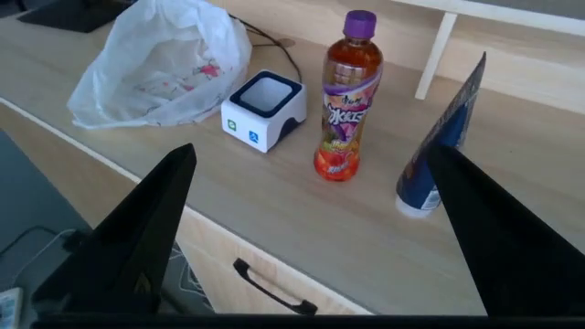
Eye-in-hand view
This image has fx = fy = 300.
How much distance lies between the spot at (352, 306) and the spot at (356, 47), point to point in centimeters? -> 27.1cm
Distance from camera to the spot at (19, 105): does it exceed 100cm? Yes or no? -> no
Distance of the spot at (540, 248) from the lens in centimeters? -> 7.3cm
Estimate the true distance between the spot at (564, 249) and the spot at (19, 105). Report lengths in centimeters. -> 77.9cm
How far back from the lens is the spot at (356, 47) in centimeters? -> 29.4cm
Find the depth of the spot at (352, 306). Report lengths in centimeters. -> 32.6cm
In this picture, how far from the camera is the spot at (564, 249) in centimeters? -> 7.1cm
